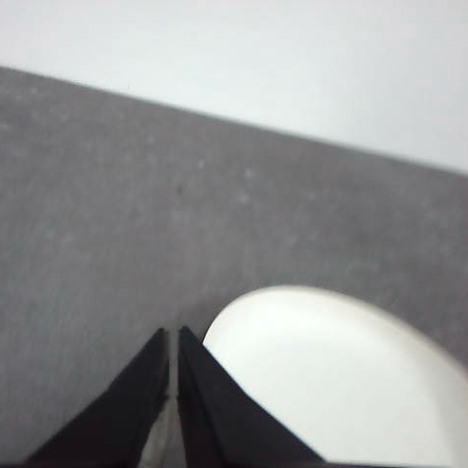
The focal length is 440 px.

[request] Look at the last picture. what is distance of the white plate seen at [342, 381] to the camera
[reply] 31.3 centimetres
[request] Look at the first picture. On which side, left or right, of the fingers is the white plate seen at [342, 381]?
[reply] right
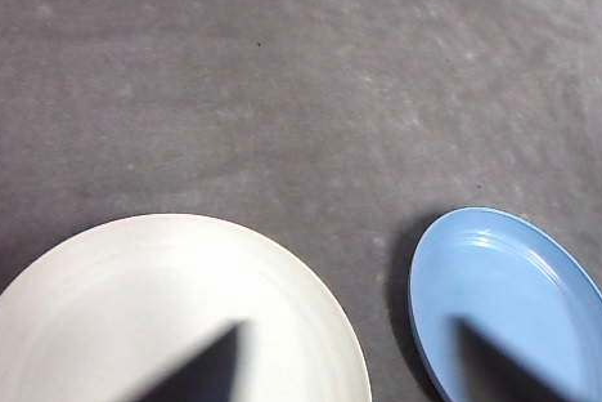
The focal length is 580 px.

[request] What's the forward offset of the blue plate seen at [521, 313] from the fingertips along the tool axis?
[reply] 29.4 centimetres
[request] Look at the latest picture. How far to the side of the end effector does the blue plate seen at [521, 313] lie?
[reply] right: 13.4 centimetres
